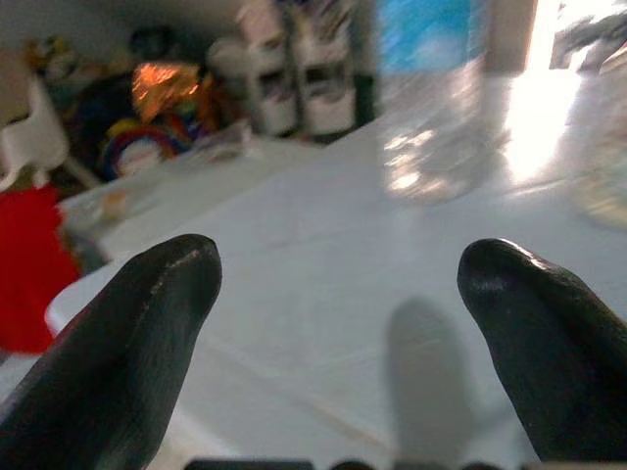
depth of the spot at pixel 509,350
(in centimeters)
around 8.1 cm
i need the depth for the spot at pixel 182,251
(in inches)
around 3.3 in
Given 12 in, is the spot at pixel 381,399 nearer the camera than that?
yes
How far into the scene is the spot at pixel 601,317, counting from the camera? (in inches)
around 2.5 in
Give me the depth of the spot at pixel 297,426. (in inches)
around 6.3 in
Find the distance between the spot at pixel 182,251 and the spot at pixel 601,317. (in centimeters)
around 7.8 cm
